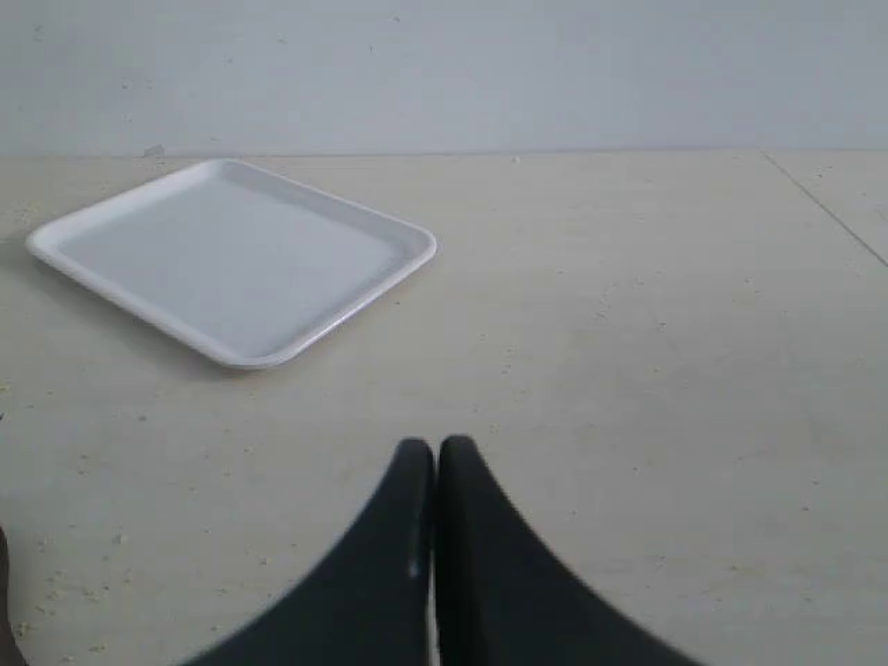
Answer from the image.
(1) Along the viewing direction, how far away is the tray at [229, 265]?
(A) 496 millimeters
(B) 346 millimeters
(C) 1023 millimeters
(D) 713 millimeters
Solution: (A)
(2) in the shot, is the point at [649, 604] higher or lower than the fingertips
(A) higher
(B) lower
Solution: (B)
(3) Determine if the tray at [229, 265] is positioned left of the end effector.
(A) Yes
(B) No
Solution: (A)
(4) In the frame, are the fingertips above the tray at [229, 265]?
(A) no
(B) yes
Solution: (A)
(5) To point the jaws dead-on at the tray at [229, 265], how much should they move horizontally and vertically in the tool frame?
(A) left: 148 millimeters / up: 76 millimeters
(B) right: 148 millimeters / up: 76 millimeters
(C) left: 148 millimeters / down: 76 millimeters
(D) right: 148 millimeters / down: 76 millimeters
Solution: (C)
